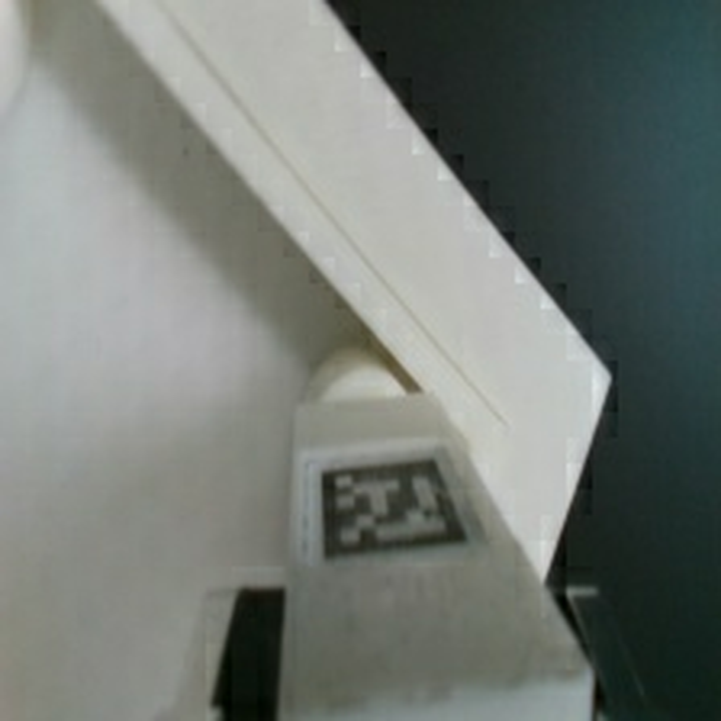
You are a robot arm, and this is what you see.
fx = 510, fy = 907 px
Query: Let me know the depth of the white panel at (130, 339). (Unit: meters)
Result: around 0.135 m
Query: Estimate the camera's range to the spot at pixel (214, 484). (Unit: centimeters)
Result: around 14.0 cm
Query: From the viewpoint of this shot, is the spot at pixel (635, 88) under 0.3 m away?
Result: yes
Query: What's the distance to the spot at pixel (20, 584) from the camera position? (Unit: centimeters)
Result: around 13.5 cm
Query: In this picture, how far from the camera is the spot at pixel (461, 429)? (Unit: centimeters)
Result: around 12.1 cm
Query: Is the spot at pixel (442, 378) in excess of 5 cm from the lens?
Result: yes
